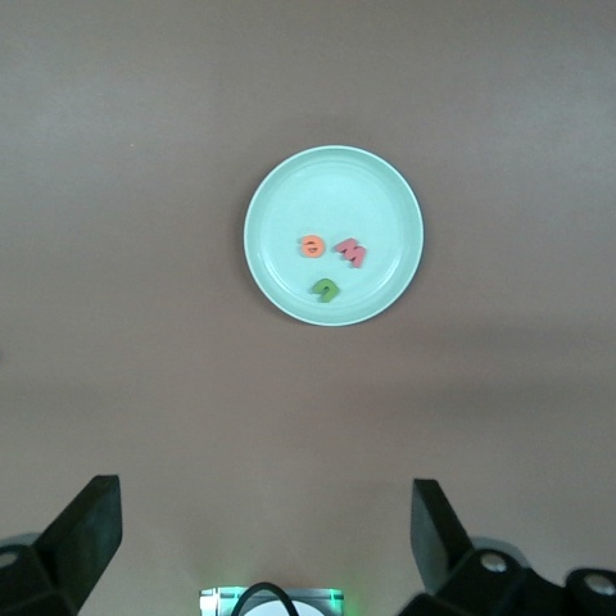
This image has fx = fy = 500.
Q1. 40 centimeters of clearance, enough for the blue plate? Answer in JSON.
A1. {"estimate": true}

